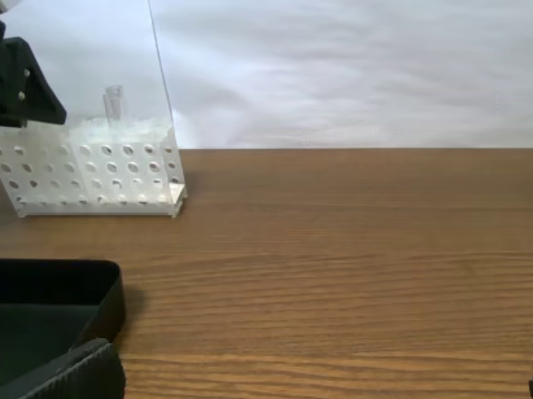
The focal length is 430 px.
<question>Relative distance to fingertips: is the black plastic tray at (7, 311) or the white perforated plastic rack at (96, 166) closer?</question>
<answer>the black plastic tray</answer>
